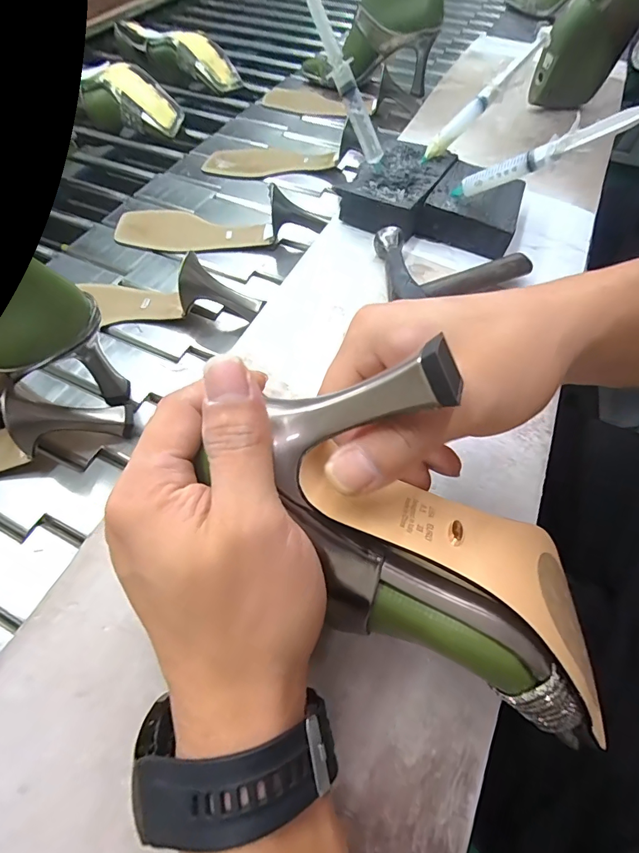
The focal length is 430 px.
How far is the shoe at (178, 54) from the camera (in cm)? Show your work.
Edges: (116, 43), (238, 72)
Actual size parallel to the image plane ≈ 21.9 cm
Size in the image = √((238 - 116)² + (72 - 43)²) = 125 px
Distance from the camera = focal length · actual size / size in the image = 430 · 21.9 / 125 = 75.3 cm
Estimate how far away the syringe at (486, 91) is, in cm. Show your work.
Edges: (551, 30), (423, 160)
Actual size parallel to the image plane ≈ 18.7 cm
Size in the image = √((551 - 423)² + (160 - 30)²) = 182 px
Distance from the camera = focal length · actual size / size in the image = 430 · 18.7 / 182 = 44.2 cm
